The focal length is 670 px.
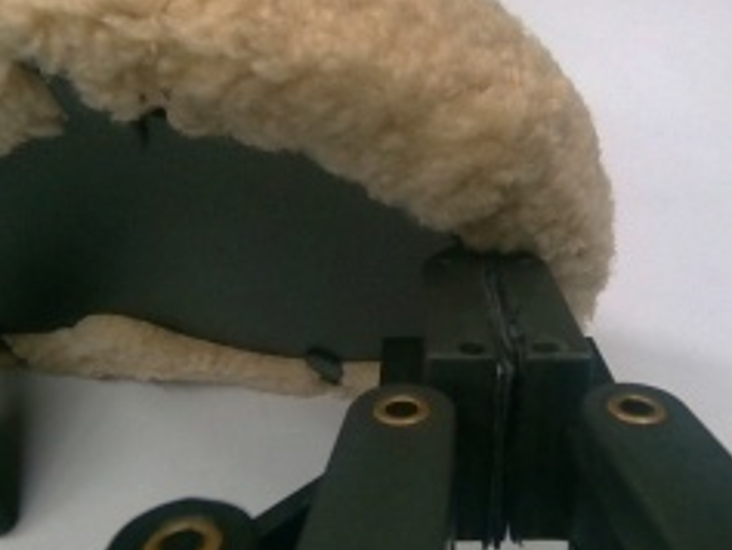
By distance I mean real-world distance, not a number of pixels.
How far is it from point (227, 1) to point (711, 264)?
16.7 cm

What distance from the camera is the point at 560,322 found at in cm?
8.0

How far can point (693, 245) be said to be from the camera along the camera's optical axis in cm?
19.6

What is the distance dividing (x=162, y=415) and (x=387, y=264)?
8.6 cm

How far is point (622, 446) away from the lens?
0.06 m

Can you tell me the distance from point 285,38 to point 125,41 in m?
0.02

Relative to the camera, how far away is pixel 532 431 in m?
0.08

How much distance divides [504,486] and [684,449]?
24mm

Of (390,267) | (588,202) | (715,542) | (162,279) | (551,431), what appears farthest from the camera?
(162,279)

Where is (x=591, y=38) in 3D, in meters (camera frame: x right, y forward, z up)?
(0.098, 0.282, 0.103)

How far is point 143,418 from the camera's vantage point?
0.587 feet

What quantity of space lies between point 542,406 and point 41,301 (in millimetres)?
141

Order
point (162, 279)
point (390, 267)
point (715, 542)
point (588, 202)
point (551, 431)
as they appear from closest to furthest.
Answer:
1. point (715, 542)
2. point (551, 431)
3. point (588, 202)
4. point (390, 267)
5. point (162, 279)

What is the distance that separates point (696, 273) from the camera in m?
0.19

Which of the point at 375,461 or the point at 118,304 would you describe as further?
the point at 118,304

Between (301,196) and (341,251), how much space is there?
1.9 centimetres

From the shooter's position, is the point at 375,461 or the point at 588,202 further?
the point at 588,202

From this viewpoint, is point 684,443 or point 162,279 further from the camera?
point 162,279

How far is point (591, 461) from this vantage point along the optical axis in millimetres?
66

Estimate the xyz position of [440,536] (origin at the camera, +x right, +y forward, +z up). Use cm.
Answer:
(0.6, 5.4, -2.1)

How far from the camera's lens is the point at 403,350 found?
9.0 centimetres

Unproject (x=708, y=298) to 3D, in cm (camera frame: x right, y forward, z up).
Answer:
(9.7, 18.3, -0.7)

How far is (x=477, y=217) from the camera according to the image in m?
0.10
